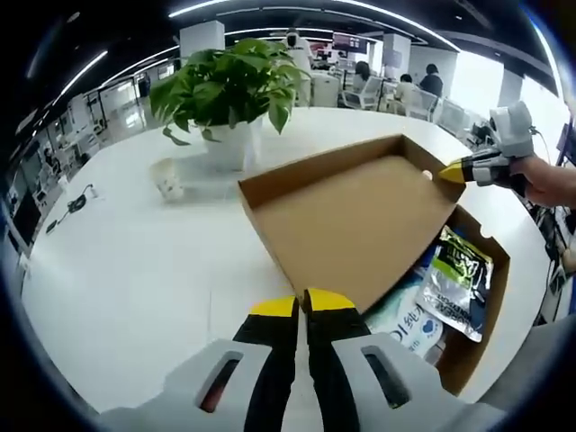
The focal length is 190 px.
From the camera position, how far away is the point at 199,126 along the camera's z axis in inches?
12.62

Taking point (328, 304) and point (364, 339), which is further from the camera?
point (328, 304)

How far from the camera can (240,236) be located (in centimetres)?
30.4

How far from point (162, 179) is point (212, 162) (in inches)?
5.73

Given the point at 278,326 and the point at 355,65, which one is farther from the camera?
the point at 355,65

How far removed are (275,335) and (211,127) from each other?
365mm

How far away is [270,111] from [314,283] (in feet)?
0.876

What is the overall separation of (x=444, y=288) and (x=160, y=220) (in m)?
0.489

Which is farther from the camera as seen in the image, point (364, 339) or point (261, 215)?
point (261, 215)

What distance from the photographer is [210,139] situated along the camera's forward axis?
334 mm

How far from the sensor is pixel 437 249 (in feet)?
0.676

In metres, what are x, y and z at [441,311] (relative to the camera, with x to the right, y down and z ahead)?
(0.159, 0.113, 0.141)

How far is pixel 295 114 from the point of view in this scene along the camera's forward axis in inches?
30.44

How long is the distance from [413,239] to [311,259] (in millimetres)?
118

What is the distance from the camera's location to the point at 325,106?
9.352ft

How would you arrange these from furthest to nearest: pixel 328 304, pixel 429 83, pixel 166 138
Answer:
pixel 429 83, pixel 166 138, pixel 328 304

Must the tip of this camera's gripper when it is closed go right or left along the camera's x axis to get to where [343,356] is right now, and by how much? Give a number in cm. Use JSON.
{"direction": "right", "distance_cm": 1.9}

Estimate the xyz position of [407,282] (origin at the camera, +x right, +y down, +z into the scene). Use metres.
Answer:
(0.129, 0.086, 0.184)

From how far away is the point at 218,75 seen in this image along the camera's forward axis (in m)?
0.262

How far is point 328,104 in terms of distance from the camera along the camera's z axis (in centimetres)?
283.3

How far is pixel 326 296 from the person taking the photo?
10.1cm

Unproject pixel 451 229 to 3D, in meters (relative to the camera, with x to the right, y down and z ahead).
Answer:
(0.254, 0.035, 0.236)

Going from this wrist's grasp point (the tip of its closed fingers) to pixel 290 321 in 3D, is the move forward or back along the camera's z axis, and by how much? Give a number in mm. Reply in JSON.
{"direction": "back", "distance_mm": 46}

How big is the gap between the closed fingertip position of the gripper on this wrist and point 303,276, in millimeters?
39

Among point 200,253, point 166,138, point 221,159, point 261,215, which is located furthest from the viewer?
point 166,138

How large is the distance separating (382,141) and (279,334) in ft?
0.945

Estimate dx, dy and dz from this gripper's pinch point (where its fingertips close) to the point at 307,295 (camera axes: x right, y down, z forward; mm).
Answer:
(9, 3, -16)
